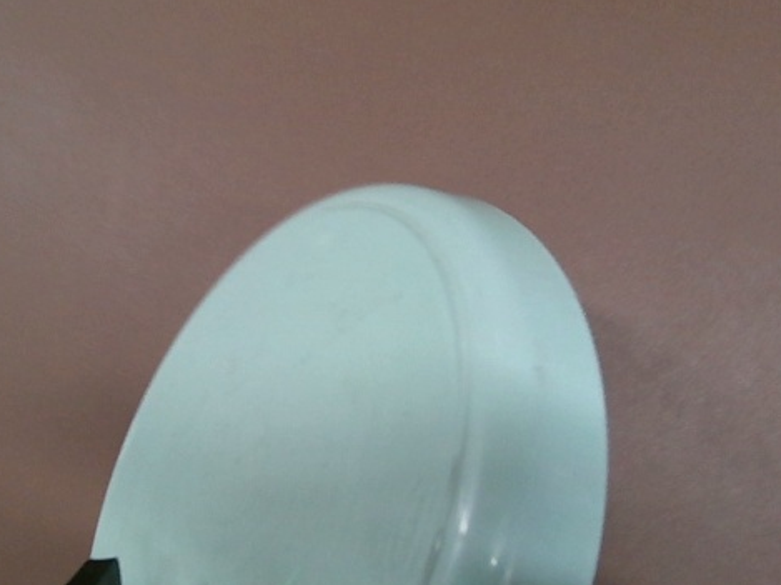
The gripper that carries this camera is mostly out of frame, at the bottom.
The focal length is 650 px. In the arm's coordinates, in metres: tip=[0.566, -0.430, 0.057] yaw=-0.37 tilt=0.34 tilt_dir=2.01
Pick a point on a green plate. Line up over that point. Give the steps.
Green plate: at (368, 467)
Where the gripper would land: (316, 566)
Offset right in the image ≈ 0.024 m
Offset up in the image ≈ 0.027 m
Image right, in the arm's axes = (cos(yaw), sin(yaw)) = (cos(-0.37), sin(-0.37)) = (0.932, -0.362)
Image up, in the arm's axes = (-sin(yaw), cos(yaw)) = (0.362, 0.932)
Move = offset right × image right + offset up × image up = 0.024 × (0.932, -0.362) + 0.027 × (0.362, 0.932) = (0.032, 0.016) m
Target = tip + move = (0.566, -0.430) + (0.032, 0.016) = (0.598, -0.414) m
Distance to move = √(0.032² + 0.016²) = 0.036 m
Lined up already (within 0.02 m)? 0.036 ≥ 0.02, so no
